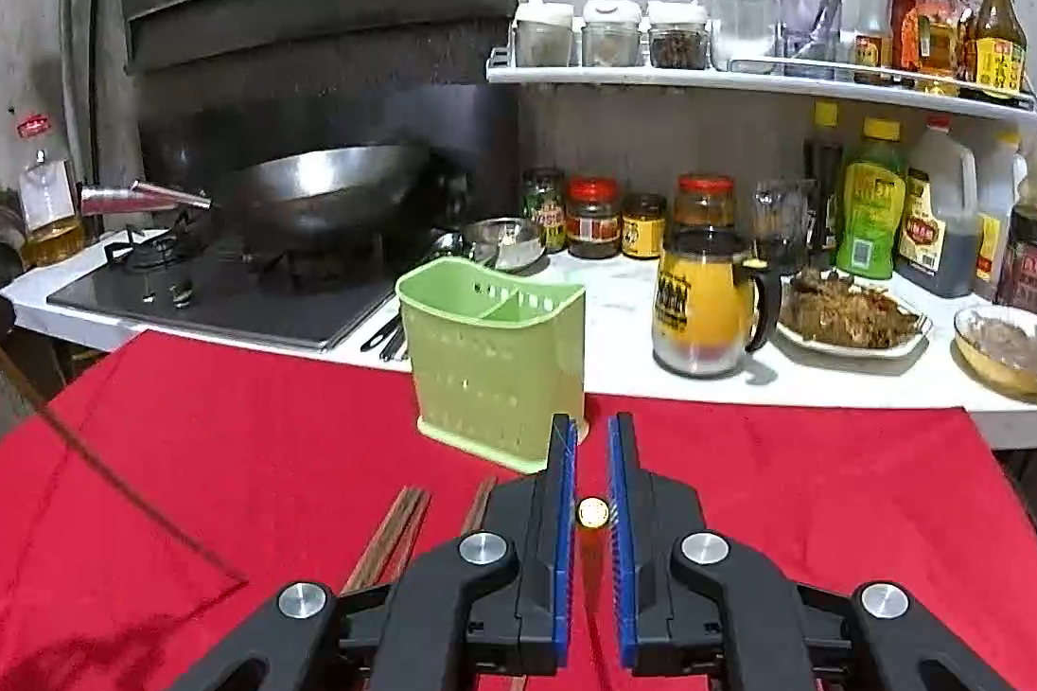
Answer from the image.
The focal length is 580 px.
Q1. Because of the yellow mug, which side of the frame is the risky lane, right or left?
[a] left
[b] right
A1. [b]

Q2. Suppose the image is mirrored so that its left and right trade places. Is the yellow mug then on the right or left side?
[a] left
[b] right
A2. [a]

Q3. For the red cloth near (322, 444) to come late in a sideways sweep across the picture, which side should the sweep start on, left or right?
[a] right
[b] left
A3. [a]

